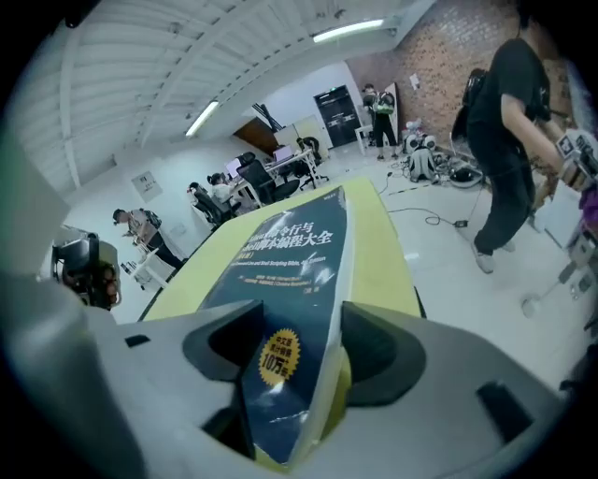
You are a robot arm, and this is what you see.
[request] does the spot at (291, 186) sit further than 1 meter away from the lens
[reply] yes
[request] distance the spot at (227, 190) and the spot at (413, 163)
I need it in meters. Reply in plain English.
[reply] About 2.99 meters apart.
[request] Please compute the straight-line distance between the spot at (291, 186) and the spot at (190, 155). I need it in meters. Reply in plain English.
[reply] Roughly 3.56 meters in a straight line.
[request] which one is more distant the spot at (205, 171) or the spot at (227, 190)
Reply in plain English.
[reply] The more distant is the spot at (205, 171).
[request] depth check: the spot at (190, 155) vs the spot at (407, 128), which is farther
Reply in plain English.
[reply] The spot at (190, 155) is the farther one.
